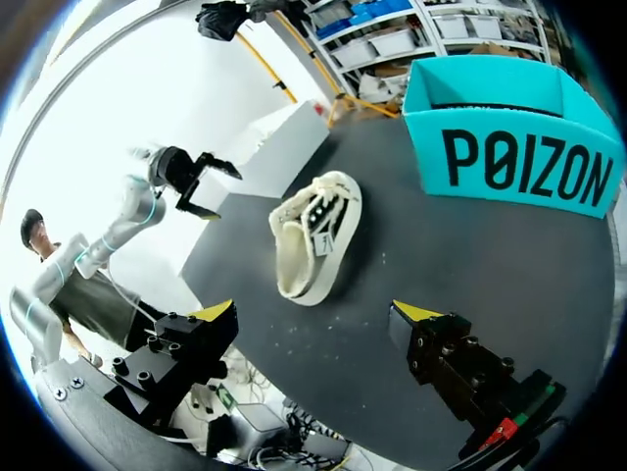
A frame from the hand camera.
Range to point <217, 302>?
A) 322 mm
B) 223 mm
C) 155 mm
D) 463 mm
D

Report the depth value at point <255, 405>.
A) 206 mm
B) 1521 mm
C) 781 mm
D) 402 mm
C

Which object lies further away from the lens, point <403, 393> or point <175, 128>?
A) point <403, 393>
B) point <175, 128>
B

Which is farther from the spot the photo was taken from, point <427, 114> or point <174, 331>?
A) point <174, 331>
B) point <427, 114>
B

How far is point <300, 181> from me, looking through this camera?
A) 551 mm
B) 918 mm
A

